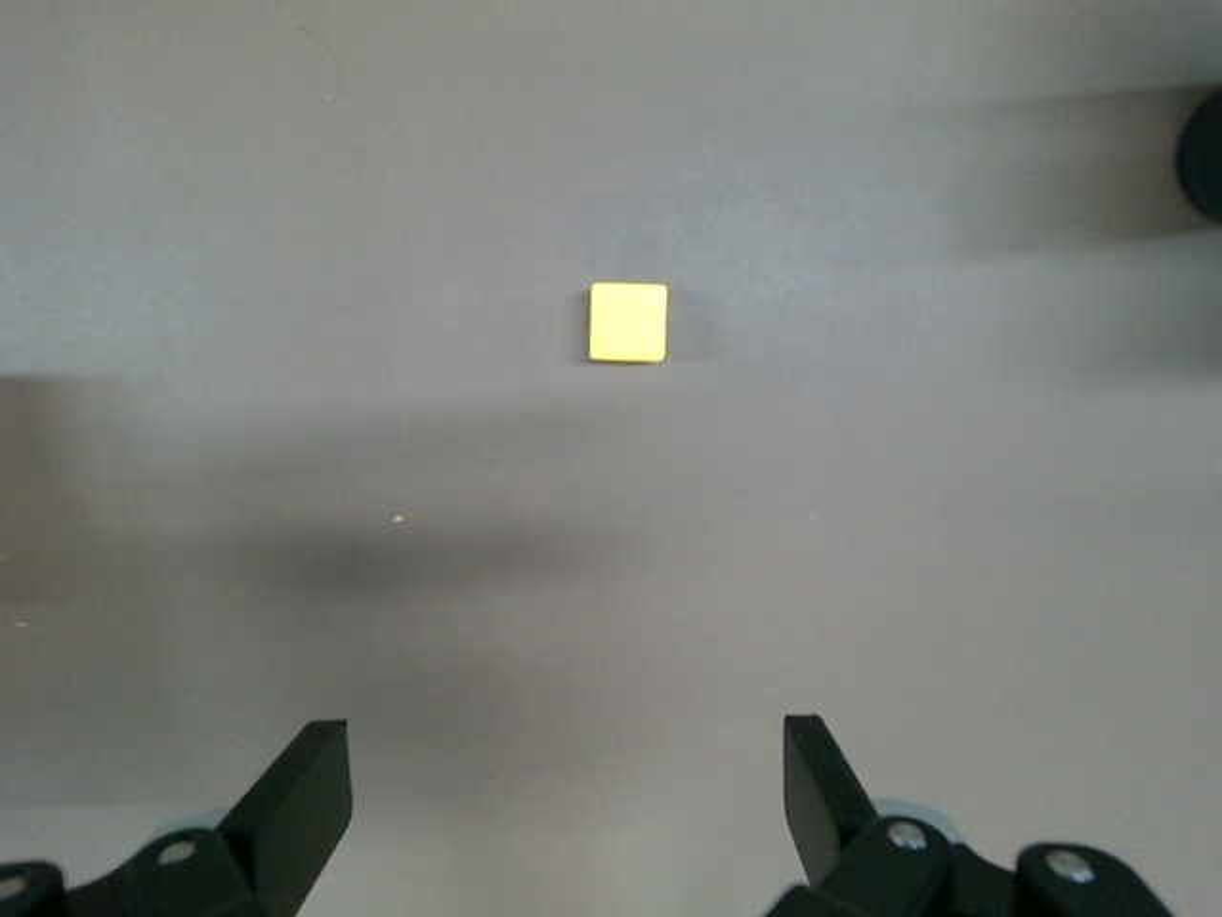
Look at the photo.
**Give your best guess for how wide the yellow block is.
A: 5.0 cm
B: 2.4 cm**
A: 5.0 cm

